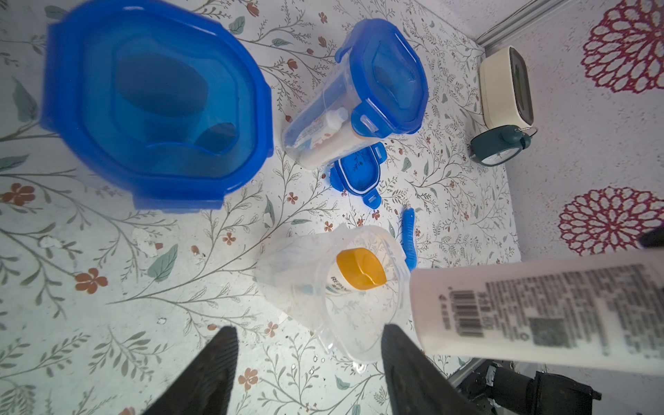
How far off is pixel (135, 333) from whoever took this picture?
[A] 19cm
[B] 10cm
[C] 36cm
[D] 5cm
A
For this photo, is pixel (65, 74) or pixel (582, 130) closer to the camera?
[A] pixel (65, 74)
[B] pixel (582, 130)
A
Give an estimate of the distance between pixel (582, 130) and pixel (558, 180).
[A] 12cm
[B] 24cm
A
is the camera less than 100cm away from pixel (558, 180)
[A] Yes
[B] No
A
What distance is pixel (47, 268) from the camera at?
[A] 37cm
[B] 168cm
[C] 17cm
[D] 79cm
C
